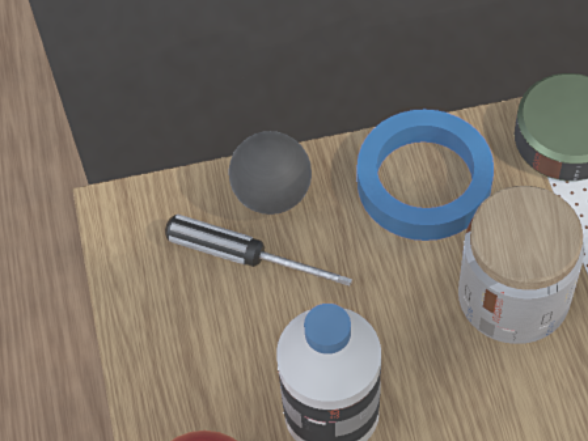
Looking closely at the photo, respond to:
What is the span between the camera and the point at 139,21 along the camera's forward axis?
127.2cm

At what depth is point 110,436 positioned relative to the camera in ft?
5.859

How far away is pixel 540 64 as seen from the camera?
1.467 metres

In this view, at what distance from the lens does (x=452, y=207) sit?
107.3cm

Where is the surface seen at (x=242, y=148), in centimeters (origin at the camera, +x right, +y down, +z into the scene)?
(-3.9, -5.5, 106.9)

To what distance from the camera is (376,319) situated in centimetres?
105.4

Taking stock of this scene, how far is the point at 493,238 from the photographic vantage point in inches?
38.26

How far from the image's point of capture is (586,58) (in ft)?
4.839

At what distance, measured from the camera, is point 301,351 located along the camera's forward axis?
0.912 metres

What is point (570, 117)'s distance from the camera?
43.17 inches
